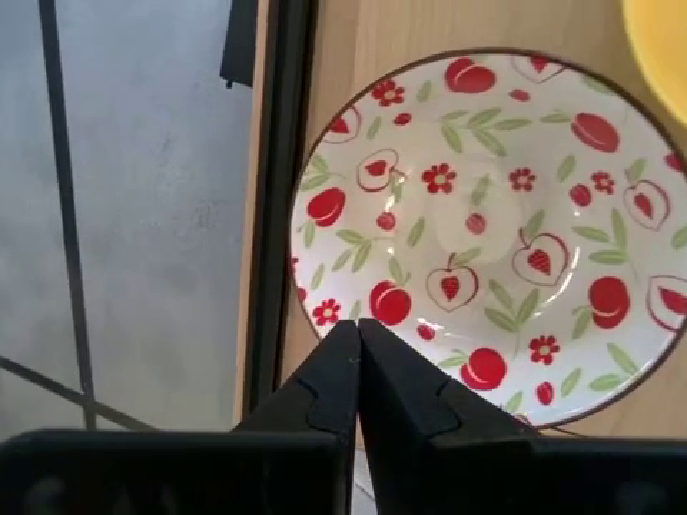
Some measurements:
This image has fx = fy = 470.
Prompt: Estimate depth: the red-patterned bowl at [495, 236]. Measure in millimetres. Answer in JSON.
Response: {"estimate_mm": 185}

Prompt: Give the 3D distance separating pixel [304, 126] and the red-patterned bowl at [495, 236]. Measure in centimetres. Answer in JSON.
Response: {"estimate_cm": 13.5}

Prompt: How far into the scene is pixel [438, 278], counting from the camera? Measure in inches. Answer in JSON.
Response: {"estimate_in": 7.7}

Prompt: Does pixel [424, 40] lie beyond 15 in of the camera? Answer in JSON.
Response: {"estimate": false}

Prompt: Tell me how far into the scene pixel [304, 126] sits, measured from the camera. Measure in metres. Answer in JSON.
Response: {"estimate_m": 0.268}

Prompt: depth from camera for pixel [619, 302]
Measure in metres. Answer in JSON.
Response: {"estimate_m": 0.151}

